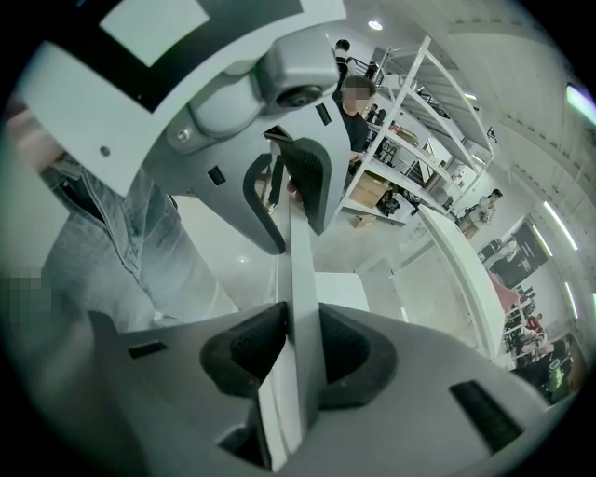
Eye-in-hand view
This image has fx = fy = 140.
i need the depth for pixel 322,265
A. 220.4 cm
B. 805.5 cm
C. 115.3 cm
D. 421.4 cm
C.
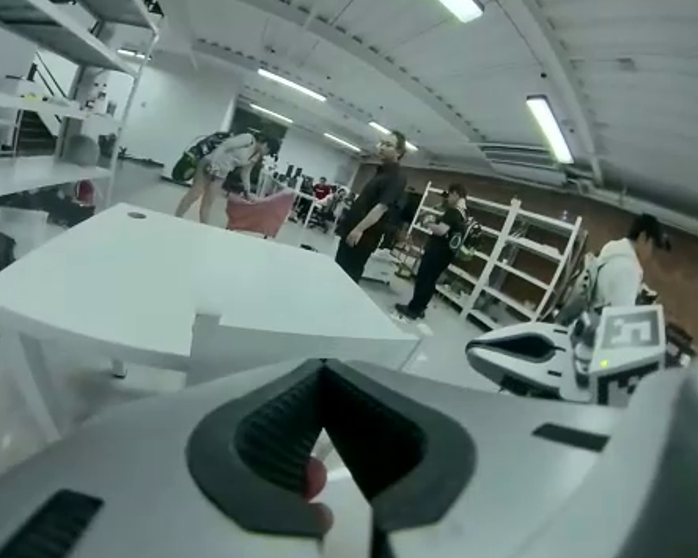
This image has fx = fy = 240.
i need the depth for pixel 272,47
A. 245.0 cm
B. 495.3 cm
A.
